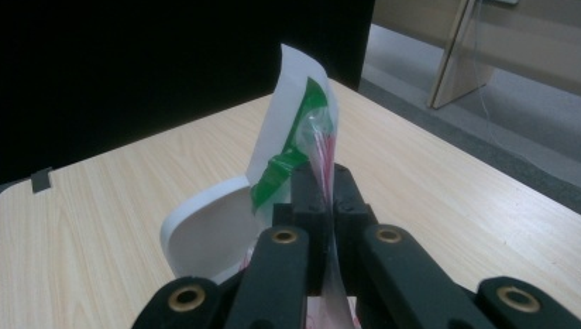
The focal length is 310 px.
How far is the surface at (457, 119) from me, looking through this camera? In centimetres, please.
Answer:
168.1 cm
Could you work out the distance between the surface at (385, 187) and the surface at (179, 156)? In centimetres, please.
Answer:
30.9 cm
Give me the range from the camera to the surface at (192, 160). In centimetres, please.
Answer:
46.5 cm
Straight-line distance, the surface at (552, 14) to the surface at (356, 154)? In centimetres, please.
Answer:
133.2 cm
how far away is the surface at (17, 287) from the surface at (192, 160)
In centimetres, please.
Answer:
24.2 cm
Work out how far the surface at (179, 156) is from the camera's viewpoint. In centimetres, please.
Answer:
47.2 cm
Compare the depth of the surface at (385, 187) and the surface at (17, 287); which is closer to the camera?
Answer:
The surface at (17, 287)
Give me the depth of the surface at (356, 154). In centimetres, please.
Answer:
47.5 cm
